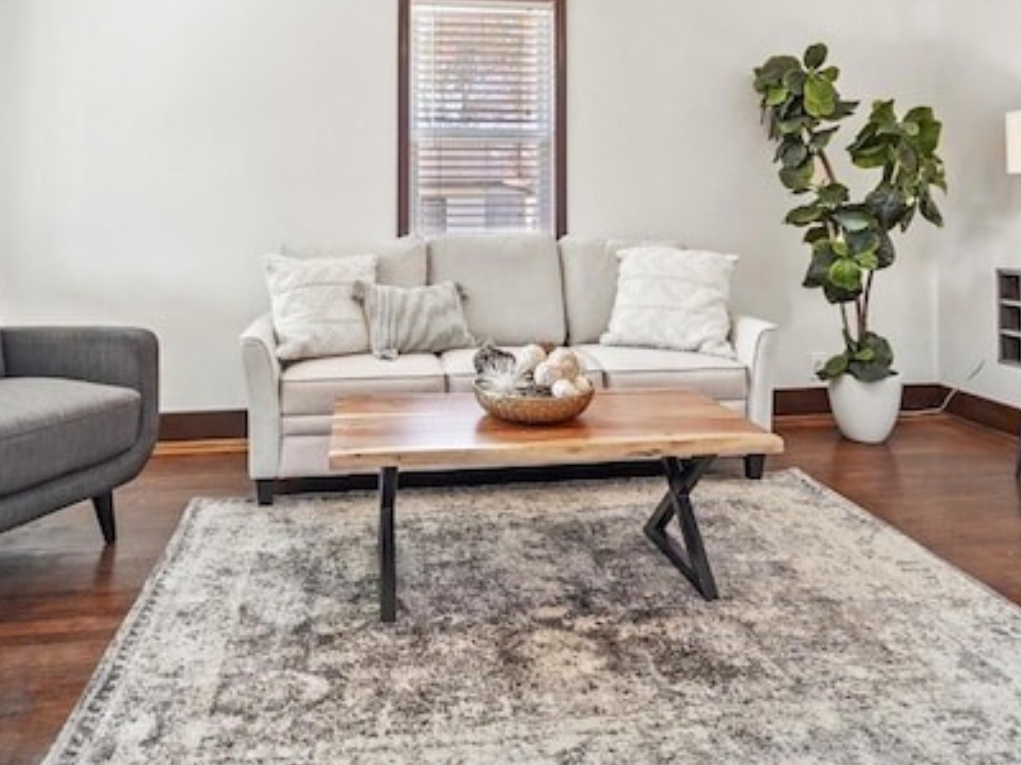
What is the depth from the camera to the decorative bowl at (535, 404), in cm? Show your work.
Edges: (475, 398), (593, 401)
Real size parallel to the image plane ≈ 33.2 cm
Apparent size = √((593 - 475)² + (401 - 398)²) = 118 px
Focal length ≈ 870 px
Distance from the camera = focal length × real size / apparent size = 870 × 33.2 / 118 = 244.8 cm
